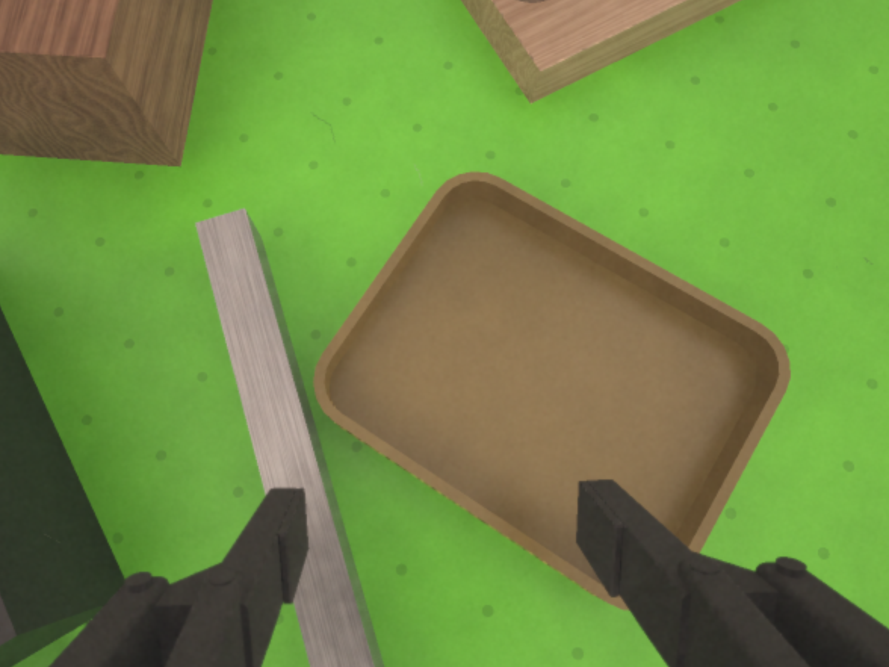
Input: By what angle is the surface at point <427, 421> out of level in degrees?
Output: about 0°
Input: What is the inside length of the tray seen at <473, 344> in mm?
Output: about 138 mm
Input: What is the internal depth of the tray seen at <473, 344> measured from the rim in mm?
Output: about 13 mm
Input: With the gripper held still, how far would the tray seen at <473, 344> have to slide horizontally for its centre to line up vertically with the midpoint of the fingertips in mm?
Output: about 64 mm
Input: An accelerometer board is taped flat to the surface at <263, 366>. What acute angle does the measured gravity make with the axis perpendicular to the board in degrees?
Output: about 0°
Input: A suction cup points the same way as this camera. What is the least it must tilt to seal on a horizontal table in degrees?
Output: about 17°
